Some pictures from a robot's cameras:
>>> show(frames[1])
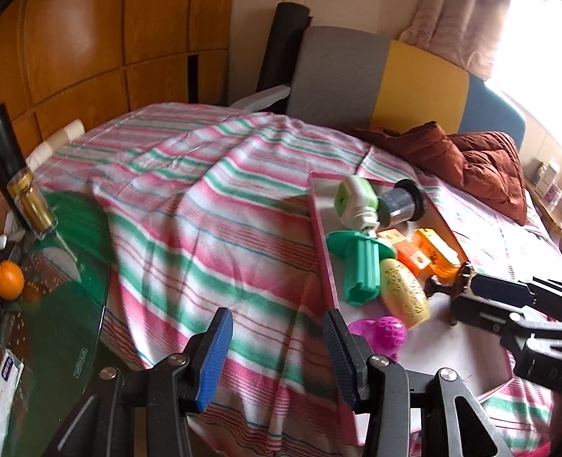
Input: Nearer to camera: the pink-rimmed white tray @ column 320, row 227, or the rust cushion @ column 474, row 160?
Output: The pink-rimmed white tray.
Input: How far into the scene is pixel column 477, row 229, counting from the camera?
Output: 329 mm.
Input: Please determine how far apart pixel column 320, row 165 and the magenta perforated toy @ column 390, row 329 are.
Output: 293 mm.
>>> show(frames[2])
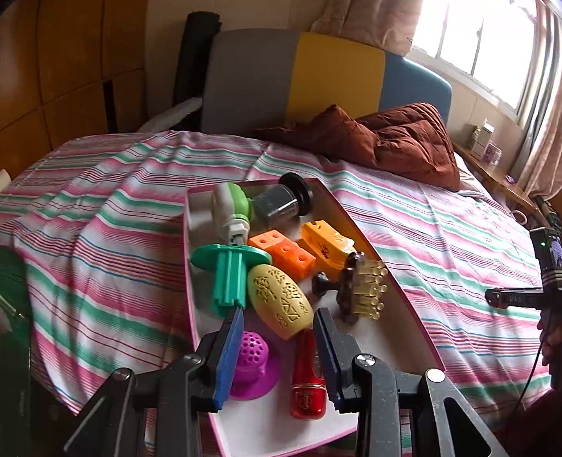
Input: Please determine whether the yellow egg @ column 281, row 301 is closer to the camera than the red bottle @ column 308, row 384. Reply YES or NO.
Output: NO.
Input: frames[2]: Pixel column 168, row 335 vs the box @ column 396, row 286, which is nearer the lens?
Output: Pixel column 168, row 335.
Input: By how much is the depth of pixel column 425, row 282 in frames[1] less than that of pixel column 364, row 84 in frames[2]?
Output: 609 mm.
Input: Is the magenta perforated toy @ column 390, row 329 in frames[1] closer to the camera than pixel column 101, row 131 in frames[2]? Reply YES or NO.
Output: YES.
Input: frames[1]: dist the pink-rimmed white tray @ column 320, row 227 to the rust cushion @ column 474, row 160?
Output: 562 mm.
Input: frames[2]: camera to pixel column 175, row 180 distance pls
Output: 353 mm.
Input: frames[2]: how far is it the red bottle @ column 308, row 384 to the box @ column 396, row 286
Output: 128 mm.
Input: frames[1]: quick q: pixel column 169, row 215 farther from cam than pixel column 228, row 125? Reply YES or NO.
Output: NO.
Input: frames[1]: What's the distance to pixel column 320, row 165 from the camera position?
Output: 378 mm.
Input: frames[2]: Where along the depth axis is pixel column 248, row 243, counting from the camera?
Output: 229 mm.
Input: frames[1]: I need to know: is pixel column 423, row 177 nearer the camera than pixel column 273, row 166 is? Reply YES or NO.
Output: NO.
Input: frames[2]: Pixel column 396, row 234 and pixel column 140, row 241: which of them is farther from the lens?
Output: Pixel column 396, row 234.
